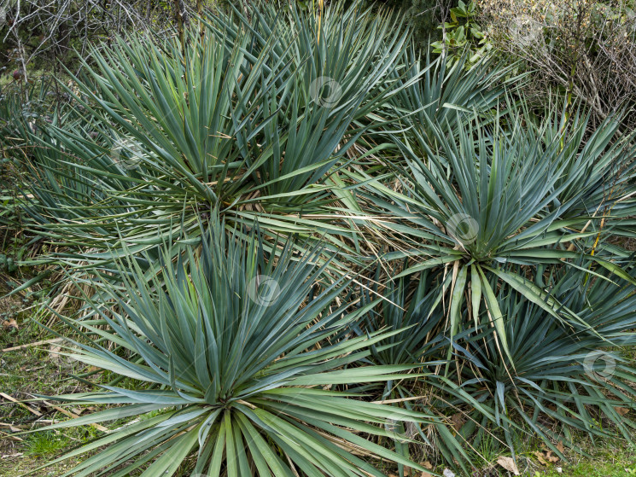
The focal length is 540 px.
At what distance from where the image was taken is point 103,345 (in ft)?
12.5

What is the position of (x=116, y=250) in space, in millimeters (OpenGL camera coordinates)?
(-1097, -65, -2936)

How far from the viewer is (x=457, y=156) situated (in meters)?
3.42

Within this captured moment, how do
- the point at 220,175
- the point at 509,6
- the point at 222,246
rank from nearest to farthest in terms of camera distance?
the point at 222,246 < the point at 220,175 < the point at 509,6

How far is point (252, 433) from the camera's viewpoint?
89.7 inches

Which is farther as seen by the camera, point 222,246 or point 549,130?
point 549,130

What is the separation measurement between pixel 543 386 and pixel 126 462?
2506 millimetres

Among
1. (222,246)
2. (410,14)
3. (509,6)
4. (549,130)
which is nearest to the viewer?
(222,246)

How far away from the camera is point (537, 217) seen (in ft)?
11.8

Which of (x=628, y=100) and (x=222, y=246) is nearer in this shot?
(x=222, y=246)

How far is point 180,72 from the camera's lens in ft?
10.5

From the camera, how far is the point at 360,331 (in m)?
3.27

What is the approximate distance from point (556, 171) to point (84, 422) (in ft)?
10.7

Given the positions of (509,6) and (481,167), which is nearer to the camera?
(481,167)

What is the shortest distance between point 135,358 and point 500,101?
3.72 meters

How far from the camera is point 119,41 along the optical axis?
3.29 metres

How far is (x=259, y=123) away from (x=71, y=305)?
2.36 metres

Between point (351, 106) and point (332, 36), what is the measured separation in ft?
2.48

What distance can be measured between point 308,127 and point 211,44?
0.72 m

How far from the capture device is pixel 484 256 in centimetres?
318

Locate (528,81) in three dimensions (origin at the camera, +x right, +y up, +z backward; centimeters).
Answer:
(188, 141, -487)

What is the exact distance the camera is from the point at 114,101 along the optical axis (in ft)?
9.92

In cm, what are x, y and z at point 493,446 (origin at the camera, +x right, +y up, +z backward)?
(102, -121, -316)
